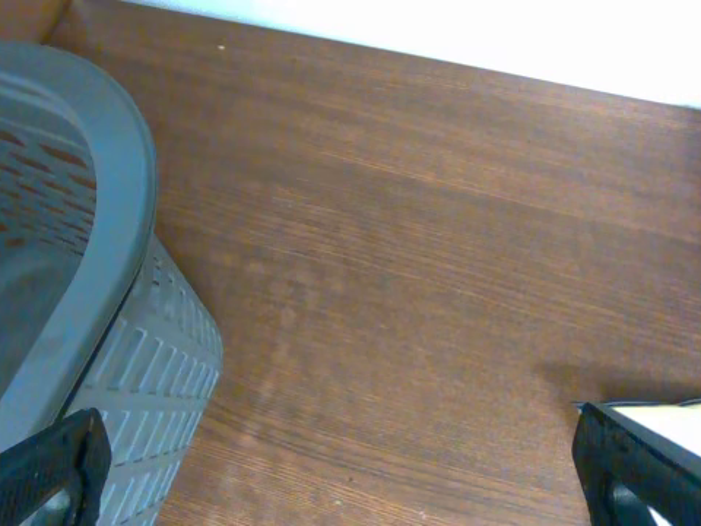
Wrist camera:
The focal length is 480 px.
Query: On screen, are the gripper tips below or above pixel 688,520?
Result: In the picture, the gripper tips are above pixel 688,520.
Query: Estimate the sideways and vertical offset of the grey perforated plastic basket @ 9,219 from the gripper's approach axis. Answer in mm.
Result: Move the gripper 268 mm to the left and 61 mm down.
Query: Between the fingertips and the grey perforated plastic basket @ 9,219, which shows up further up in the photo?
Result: The grey perforated plastic basket @ 9,219 is further up in the photo.
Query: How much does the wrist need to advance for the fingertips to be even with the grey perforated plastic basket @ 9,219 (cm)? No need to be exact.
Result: 28 cm ahead.
